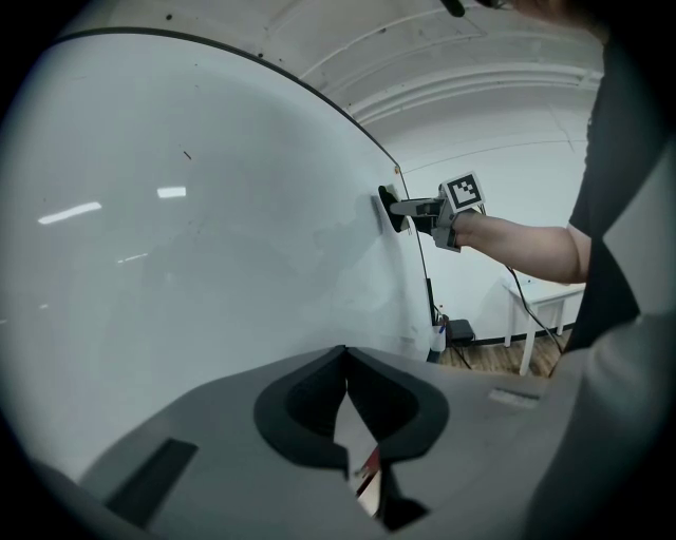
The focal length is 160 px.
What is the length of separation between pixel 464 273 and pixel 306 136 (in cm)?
189.9

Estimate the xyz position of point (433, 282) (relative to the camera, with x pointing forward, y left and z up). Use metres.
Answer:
(1.662, -1.065, -0.154)

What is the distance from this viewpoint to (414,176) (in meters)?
1.618

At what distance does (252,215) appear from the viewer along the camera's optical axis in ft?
0.459

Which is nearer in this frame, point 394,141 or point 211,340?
point 211,340

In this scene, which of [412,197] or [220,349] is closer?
[220,349]

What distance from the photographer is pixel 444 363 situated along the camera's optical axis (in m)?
1.410

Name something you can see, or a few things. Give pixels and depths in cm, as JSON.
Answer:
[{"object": "whiteboard", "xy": [191, 244], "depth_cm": 9.7}]

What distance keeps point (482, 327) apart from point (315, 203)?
2.174m

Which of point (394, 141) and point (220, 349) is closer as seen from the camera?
point (220, 349)

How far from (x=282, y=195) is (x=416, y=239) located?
2.130 ft

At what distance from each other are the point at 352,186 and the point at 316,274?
8.18 inches

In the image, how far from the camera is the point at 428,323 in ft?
2.152

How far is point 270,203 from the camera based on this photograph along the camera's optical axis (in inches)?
6.17

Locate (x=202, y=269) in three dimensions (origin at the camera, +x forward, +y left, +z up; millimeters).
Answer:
(102, 107, -1)

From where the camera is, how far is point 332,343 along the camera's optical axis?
19.7cm

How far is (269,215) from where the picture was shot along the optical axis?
0.155 meters

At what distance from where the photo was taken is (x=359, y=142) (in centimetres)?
37.2
